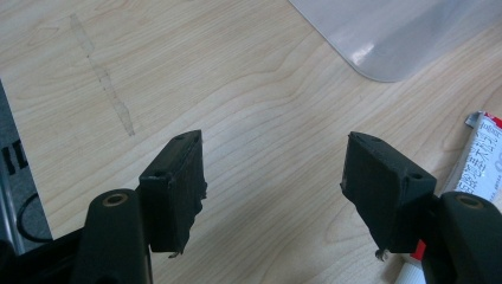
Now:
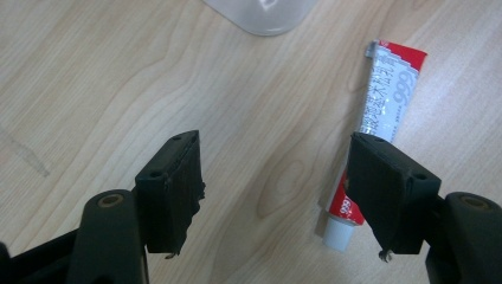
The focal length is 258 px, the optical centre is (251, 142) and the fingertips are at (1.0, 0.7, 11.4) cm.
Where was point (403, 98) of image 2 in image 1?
out of view
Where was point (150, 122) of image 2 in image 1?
[245, 119]
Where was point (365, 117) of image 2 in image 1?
[464, 174]
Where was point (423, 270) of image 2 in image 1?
out of view
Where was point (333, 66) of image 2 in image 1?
[431, 123]
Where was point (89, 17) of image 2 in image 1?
[221, 22]
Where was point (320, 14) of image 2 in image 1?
[427, 77]
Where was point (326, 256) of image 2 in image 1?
out of view
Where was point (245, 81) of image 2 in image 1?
[345, 111]
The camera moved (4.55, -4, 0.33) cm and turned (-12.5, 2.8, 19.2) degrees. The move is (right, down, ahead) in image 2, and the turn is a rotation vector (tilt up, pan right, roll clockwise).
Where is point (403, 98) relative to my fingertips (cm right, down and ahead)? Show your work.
Same point in image 1: out of view, so can't triangulate
Estimated depth ≈ 15.1 cm
Right of the camera = (x − centre x) × depth ÷ focal length = (403 − 251) × 15.1 ÷ 258 = 8.9 cm
Down from the camera = (y − centre y) × depth ÷ focal length = (98 − 142) × 15.1 ÷ 258 = -2.6 cm
From the fingertips = (right, down, depth) − fingertips = (8.9, -2.6, 15.1) − (1.0, 0.7, 11.4) = (7.9, -3.3, 3.7) cm
Would closing now pinch that exact spot? no
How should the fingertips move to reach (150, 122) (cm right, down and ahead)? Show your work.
Same point in image 1: (245, 119)
Lens distortion: small
Corrected for the turn = (245, 119) rotated by (12.5, -2.8, -19.2) degrees = (215, 67)
Disparity in x = 215 − 150 = 65 px
Pixels from centre = 215 − 251 = -36 px
Depth = (focal length × move right − pixels from centre × move ahead) ÷ disparity = (258 × 4.55 − (-36) × 0.33) ÷ 65 = (1173.9 − (-11.88)) ÷ 65 = 1185.78 ÷ 65 = 18.2 cm
Right of the camera = (x − centre x) × depth ÷ focal length = (150 − 251) × 18.2 ÷ 258 = -7.1 cm
Down from the camera = (y − centre y) × depth ÷ focal length = (122 − 142) × 18.2 ÷ 258 = -1.4 cm
From the fingertips = (right, down, depth) − fingertips = (-7.1, -1.4, 18.2) − (1.0, 0.7, 11.4) = (-8.1, -2.1, 6.8) cm
Would closing now pinch that exact spot? no
